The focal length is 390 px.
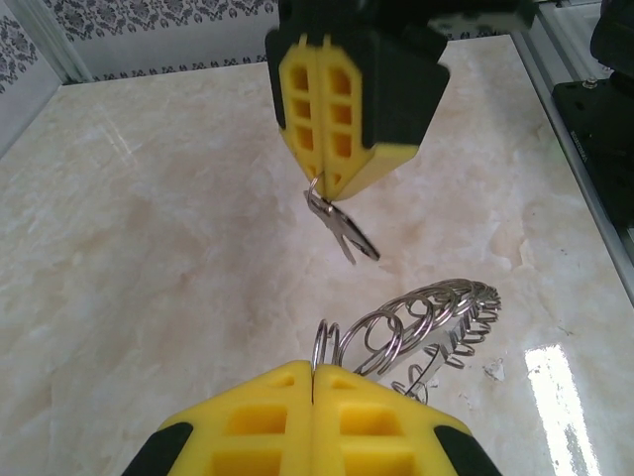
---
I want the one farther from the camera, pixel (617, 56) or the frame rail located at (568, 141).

The frame rail located at (568, 141).

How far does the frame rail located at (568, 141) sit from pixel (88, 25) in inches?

About 29 inches.

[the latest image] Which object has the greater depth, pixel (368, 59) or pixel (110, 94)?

Pixel (110, 94).

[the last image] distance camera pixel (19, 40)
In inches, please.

About 25 inches.

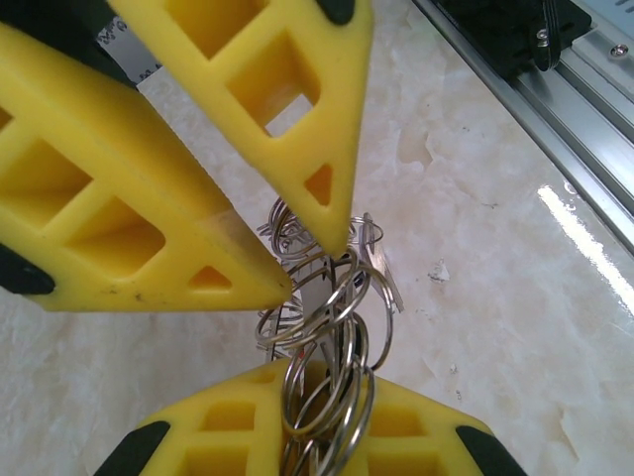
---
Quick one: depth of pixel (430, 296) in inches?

About 11 inches.

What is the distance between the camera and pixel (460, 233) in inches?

About 11 inches.

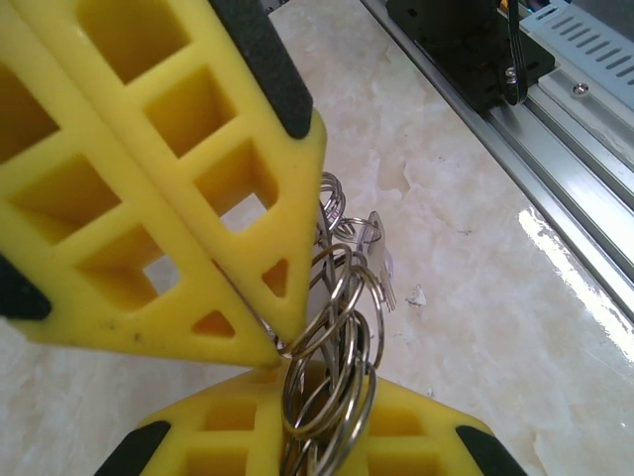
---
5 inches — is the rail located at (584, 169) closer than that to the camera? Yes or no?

No.

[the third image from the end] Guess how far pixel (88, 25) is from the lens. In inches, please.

About 26 inches.

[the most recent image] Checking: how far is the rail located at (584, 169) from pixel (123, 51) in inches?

About 12 inches.

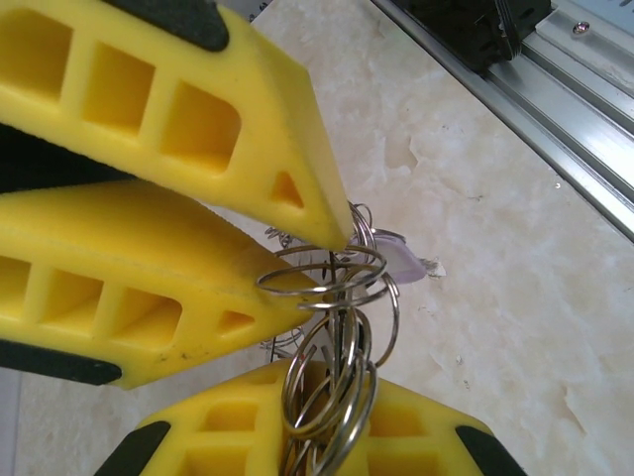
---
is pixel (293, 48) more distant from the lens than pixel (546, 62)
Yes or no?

Yes.

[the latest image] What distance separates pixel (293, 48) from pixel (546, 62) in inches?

About 11 inches.

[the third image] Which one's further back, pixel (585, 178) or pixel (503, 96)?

Pixel (503, 96).

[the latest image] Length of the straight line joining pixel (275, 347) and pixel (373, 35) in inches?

About 13 inches.

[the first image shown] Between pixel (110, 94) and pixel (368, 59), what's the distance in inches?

About 24 inches.

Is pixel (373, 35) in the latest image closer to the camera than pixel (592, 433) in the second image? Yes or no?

No.

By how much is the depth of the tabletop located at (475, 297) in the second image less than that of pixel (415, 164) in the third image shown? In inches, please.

3 inches.

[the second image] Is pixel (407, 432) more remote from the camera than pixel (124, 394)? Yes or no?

No.

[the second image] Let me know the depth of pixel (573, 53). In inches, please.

About 12 inches.

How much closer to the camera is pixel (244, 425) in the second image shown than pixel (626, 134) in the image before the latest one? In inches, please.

8 inches.

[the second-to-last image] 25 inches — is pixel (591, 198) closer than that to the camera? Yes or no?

Yes.

